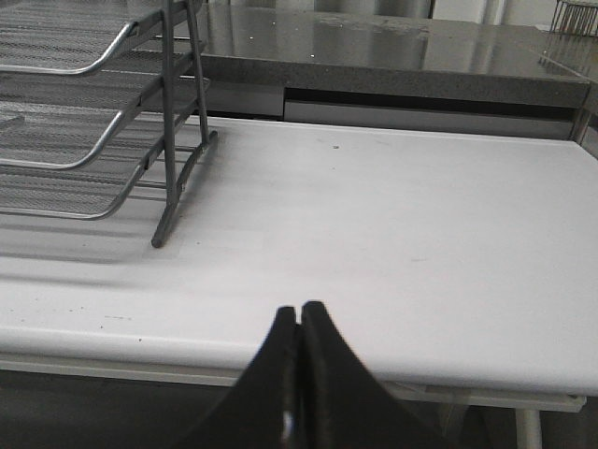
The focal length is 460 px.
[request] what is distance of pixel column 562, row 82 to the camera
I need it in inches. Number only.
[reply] 26.3
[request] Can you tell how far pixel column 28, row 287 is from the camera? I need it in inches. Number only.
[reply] 15.2
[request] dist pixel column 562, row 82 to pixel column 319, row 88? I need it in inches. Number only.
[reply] 13.9
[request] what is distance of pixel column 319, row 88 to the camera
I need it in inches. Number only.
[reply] 27.5
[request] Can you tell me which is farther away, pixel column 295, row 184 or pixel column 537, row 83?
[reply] pixel column 537, row 83
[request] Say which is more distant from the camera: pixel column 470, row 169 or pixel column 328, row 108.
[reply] pixel column 328, row 108
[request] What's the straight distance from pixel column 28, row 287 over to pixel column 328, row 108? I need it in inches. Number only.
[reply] 19.2
